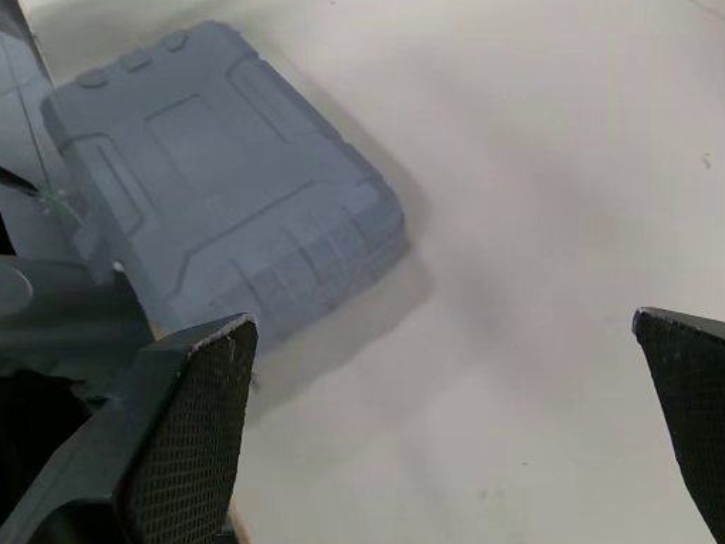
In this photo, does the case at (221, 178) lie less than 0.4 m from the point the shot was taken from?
Yes
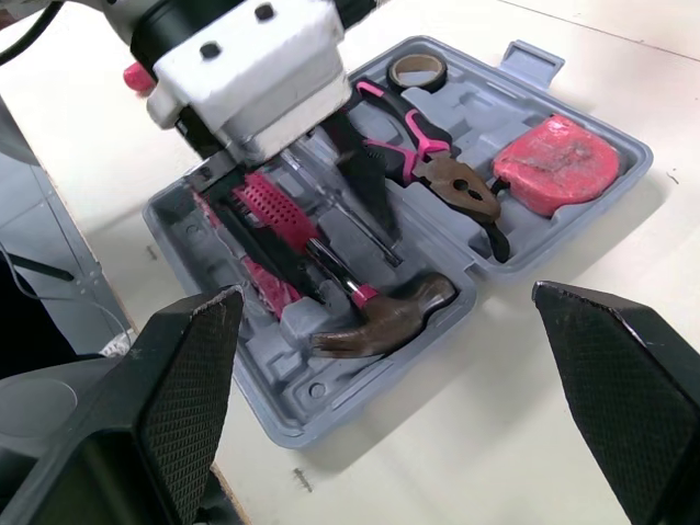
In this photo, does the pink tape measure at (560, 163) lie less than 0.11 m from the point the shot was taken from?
No
